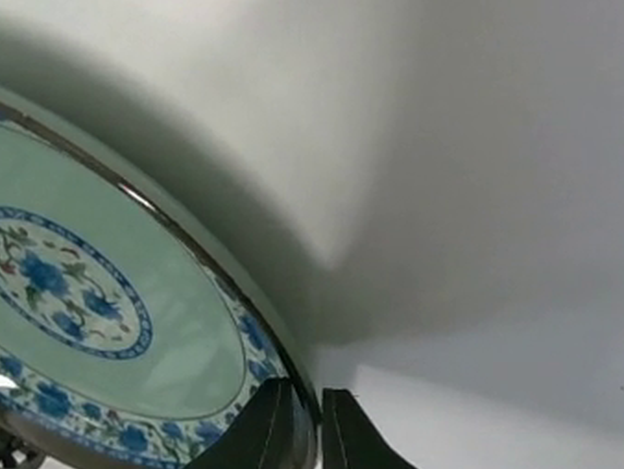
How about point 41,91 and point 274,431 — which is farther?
point 41,91

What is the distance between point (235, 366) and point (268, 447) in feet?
0.201

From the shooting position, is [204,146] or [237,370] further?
[237,370]

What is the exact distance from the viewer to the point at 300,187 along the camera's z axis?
0.421ft

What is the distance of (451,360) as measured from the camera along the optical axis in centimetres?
14.5

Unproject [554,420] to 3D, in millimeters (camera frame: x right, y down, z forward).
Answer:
(49, 38, 144)

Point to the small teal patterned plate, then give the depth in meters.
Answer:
(26, 277), 0.176 meters

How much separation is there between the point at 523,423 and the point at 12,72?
12.3 cm

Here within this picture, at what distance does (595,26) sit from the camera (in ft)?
0.296

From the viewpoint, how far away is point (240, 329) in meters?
0.151

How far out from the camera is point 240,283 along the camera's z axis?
0.132m

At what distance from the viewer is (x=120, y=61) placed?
12.5 cm

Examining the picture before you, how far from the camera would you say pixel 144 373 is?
0.185 m

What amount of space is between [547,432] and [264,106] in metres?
0.089

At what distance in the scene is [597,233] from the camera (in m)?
0.110

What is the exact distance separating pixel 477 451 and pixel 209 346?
6.6cm

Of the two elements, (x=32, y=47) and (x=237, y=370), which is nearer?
(x=32, y=47)

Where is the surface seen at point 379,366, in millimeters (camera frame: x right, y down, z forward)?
(15, 29, 155)
